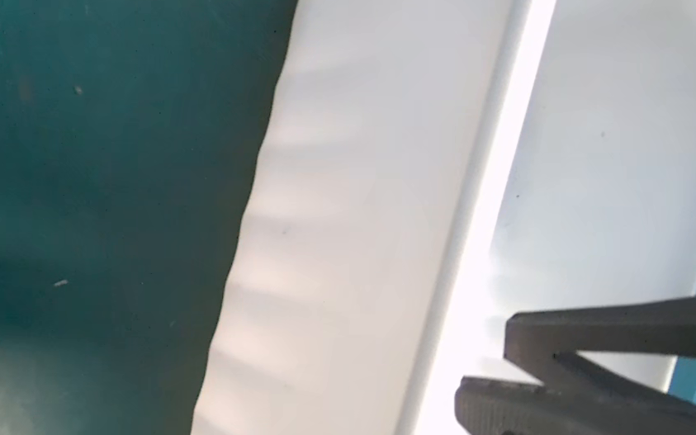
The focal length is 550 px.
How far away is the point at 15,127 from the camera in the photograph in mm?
92

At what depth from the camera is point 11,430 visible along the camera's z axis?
0.096 metres

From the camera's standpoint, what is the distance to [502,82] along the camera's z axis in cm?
9.3

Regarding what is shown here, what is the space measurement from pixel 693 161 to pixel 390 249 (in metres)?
0.156

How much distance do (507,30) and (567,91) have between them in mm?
134

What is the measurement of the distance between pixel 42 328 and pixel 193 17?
0.070 m

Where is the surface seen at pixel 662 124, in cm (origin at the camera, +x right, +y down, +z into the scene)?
(9.5, -2.6, 21.9)

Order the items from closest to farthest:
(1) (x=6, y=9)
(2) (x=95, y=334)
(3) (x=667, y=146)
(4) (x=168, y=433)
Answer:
(1) (x=6, y=9) → (2) (x=95, y=334) → (4) (x=168, y=433) → (3) (x=667, y=146)

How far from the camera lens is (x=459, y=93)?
3.90 inches

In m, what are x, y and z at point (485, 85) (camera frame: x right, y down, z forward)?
(0.019, -0.018, 0.095)

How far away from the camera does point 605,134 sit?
0.223 meters

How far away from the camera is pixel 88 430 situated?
0.364 feet

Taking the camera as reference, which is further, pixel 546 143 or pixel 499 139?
pixel 546 143

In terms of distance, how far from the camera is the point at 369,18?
0.395ft

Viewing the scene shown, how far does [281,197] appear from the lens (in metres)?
0.127

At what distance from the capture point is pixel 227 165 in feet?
0.441

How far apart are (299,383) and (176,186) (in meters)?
0.050

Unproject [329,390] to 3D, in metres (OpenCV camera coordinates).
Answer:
(-0.004, 0.029, 0.100)

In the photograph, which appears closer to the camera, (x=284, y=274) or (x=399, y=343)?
(x=399, y=343)

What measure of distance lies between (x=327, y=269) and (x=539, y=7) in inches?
1.96

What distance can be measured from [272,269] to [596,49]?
14.1 cm

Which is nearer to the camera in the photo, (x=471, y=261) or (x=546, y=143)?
(x=471, y=261)

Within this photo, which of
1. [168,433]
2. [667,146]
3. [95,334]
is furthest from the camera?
[667,146]
